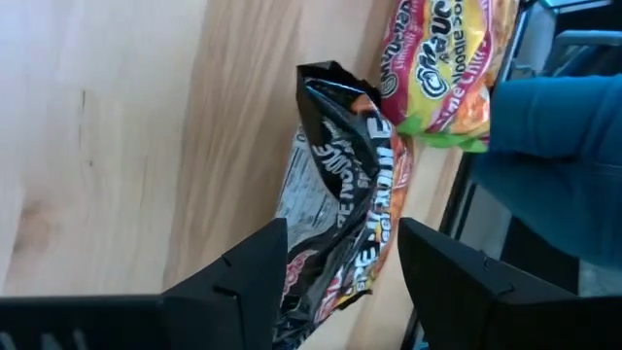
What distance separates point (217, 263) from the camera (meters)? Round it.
0.07m
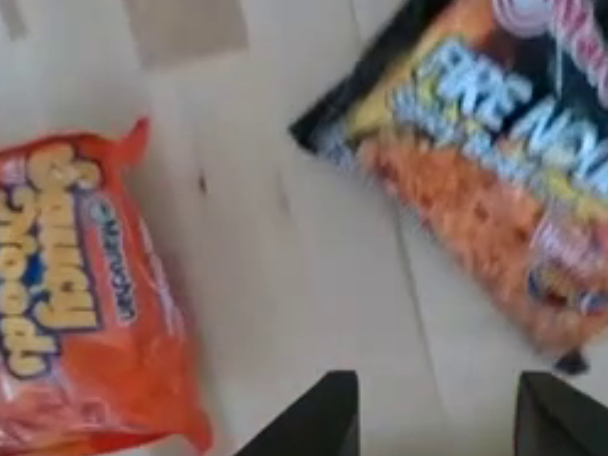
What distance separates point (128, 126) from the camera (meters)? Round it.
0.34m
